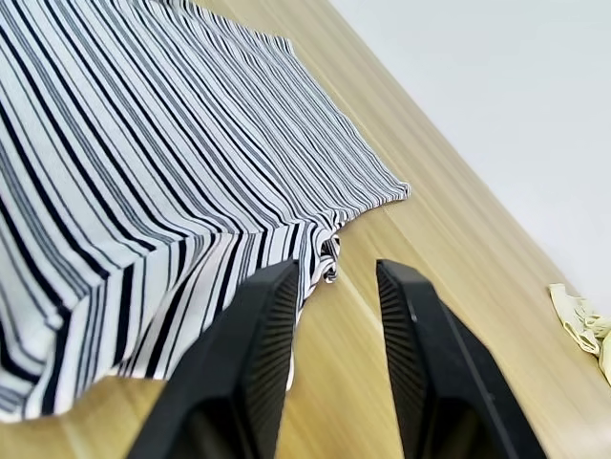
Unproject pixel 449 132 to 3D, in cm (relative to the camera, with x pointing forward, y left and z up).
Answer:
(64.4, -30.6, 24.9)

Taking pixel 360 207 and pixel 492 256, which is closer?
pixel 360 207

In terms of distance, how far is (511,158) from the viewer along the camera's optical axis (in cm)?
60.3

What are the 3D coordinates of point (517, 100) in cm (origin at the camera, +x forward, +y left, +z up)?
(56.6, -40.5, 28.2)

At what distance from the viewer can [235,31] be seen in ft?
1.210

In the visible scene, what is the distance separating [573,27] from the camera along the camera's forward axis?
1.589 feet

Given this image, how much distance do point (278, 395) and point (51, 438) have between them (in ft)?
0.343

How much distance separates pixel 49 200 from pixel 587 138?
2.512 ft

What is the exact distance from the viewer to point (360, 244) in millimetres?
283

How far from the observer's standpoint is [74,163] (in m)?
0.158

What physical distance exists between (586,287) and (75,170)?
836mm

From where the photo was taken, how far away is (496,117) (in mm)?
593

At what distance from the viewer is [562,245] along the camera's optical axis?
601 mm

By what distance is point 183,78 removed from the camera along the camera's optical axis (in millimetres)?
266

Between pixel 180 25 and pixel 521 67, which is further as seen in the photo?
pixel 521 67

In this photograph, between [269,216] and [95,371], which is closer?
[95,371]

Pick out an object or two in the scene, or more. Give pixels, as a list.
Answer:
- striped cloth (123,162)

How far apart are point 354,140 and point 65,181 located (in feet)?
1.072
